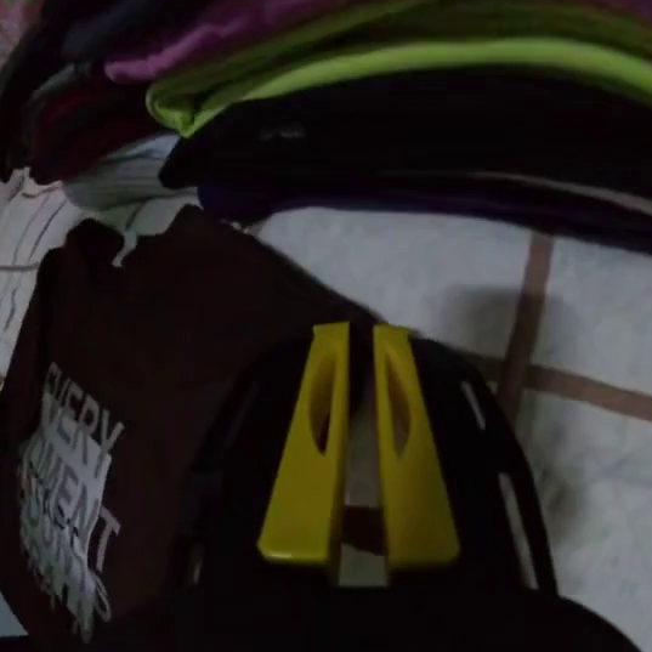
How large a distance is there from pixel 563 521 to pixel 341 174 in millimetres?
287

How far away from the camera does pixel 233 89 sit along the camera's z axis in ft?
0.702

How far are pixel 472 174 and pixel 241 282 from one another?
0.212 metres

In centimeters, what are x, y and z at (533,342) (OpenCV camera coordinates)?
(14.1, 0.8, 20.5)

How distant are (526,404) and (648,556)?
0.141 m

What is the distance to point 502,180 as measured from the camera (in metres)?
0.209

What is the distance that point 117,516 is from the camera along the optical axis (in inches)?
10.82

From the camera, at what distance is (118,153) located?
390 millimetres

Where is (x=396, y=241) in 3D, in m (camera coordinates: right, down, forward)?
(0.058, -0.073, 0.281)

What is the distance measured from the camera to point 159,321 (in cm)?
33.6

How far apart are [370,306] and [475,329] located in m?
0.084

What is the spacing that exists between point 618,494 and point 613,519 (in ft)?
0.054

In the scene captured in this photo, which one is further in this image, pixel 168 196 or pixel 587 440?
pixel 168 196

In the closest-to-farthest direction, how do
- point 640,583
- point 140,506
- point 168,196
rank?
point 640,583
point 140,506
point 168,196

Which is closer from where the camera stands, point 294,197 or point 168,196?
point 294,197

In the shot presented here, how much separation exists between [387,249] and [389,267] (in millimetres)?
18

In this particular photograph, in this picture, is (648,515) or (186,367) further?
(186,367)

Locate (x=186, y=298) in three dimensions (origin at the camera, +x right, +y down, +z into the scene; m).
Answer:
(-0.140, -0.030, 0.331)

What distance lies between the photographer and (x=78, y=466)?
1.063 feet

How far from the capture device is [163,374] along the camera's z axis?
0.308 m

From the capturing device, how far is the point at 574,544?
0.148 metres

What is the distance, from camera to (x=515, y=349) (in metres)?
0.209

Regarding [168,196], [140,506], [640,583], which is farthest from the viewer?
[168,196]
